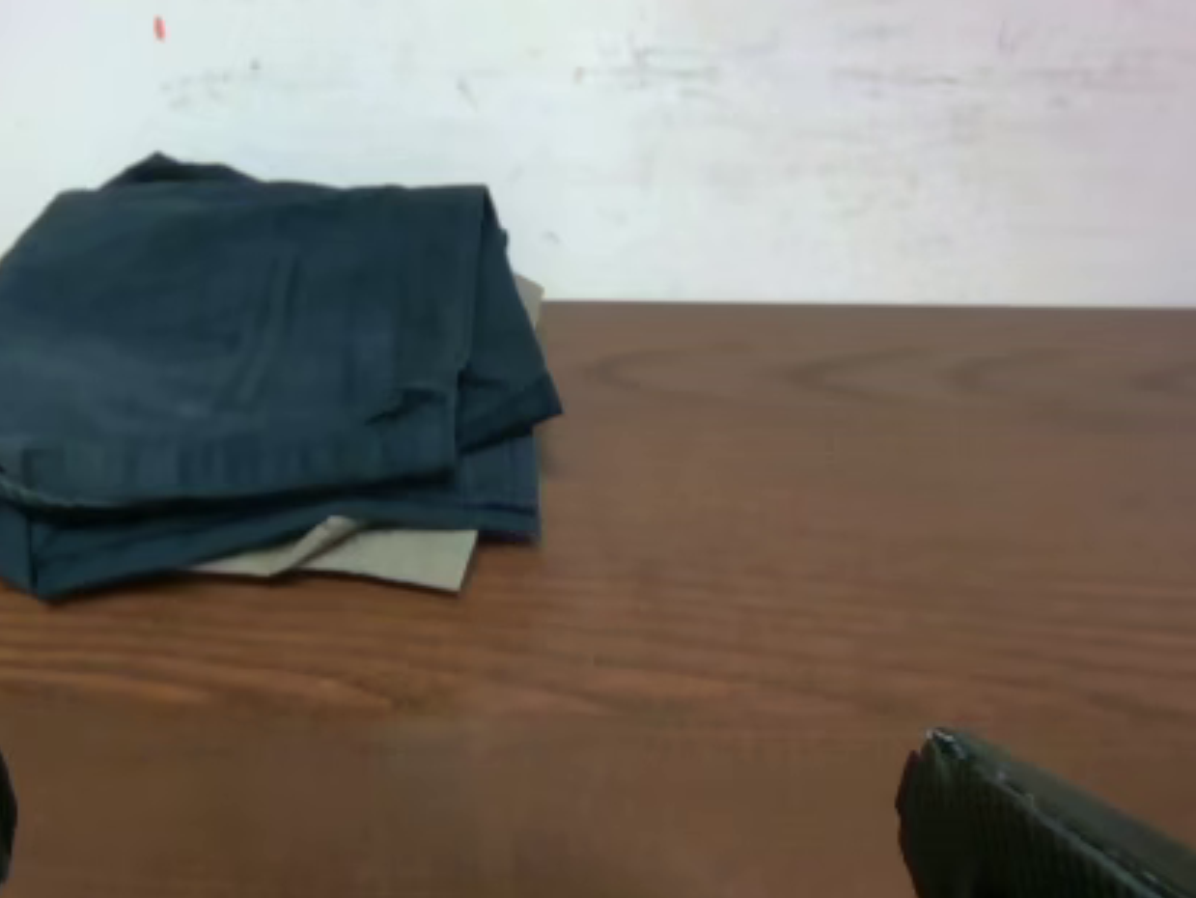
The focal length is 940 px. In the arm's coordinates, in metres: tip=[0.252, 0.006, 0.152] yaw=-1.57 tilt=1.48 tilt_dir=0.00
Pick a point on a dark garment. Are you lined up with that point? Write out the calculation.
Dark garment: pixel (244, 360)
Spot straight below the gripper: below the image
Gap right in the image ≈ -0.091 m
Gap up in the image ≈ 0.291 m
Image right, in the arm's axes = (cos(yaw), sin(yaw)) = (cos(-1.57), sin(-1.57)) = (0.001, -1.000)
Image up, in the arm's axes = (-sin(yaw), cos(yaw)) = (1.000, 0.001)
Move = gap right × image right + gap up × image up = -0.091 × (0.001, -1.000) + 0.291 × (1.000, 0.001) = (0.291, 0.091) m
Target = tip + move = (0.252, 0.006) + (0.291, 0.091) = (0.543, 0.097) m
Length of the move = √(0.291² + 0.091²) = 0.305 m
Lined up (within 0.02 m)? 0.305 ≥ 0.02, so no
